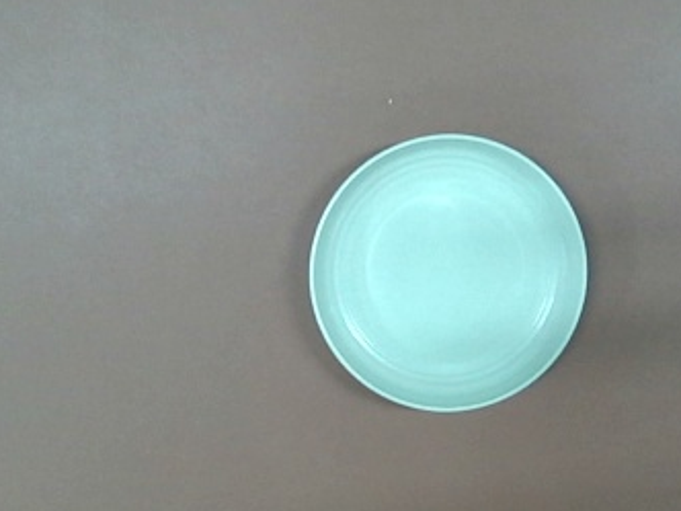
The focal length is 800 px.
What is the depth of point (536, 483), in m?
0.56
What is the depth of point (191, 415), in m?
0.55
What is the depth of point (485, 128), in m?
0.52
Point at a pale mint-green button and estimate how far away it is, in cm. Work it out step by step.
Position in the image: (448, 259)
Endpoints: (448, 134), (448, 411)
Size in the image = 411 - 134 = 277 px
True size ≈ 18.3 cm
Distance = focal length · true size / size in the image = 800 · 18.3 / 277 = 52.9 cm
